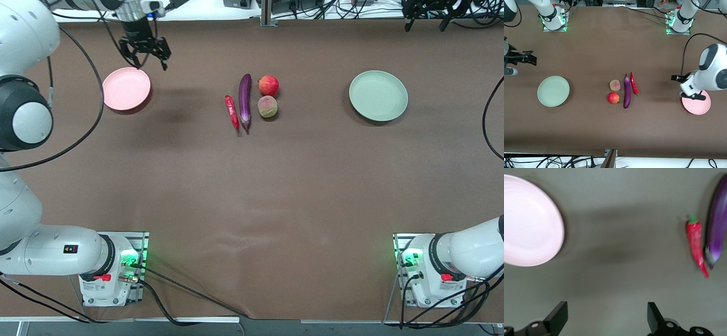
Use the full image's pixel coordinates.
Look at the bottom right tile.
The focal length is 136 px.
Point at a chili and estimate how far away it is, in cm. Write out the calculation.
Pixel: (696, 247)
Opposite edges: (691, 214), (699, 268)
Size in pixels = √((699 − 691)² + (268 − 214)²) = 55 px
Physical size ≈ 15.2 cm
Distance = focal length × physical size ÷ size in pixels = 136 × 15.2 ÷ 55 = 37.6 cm
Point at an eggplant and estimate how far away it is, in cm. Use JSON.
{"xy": [717, 220], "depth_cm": 32.3}
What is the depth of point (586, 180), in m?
0.29
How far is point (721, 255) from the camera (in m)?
0.39
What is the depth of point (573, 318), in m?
0.45
